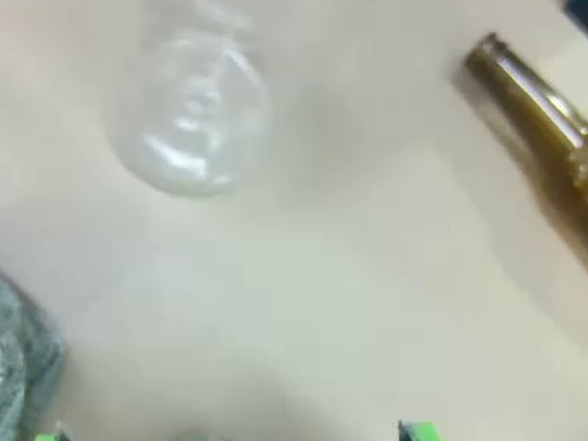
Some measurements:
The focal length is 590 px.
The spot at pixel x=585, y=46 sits 36 centimetres from the camera.
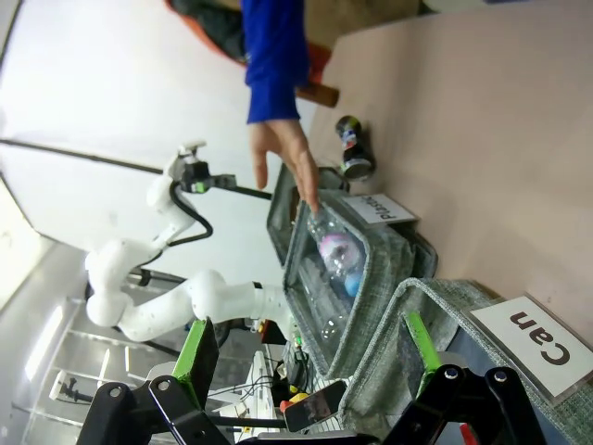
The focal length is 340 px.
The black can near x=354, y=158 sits 59 centimetres from the camera.
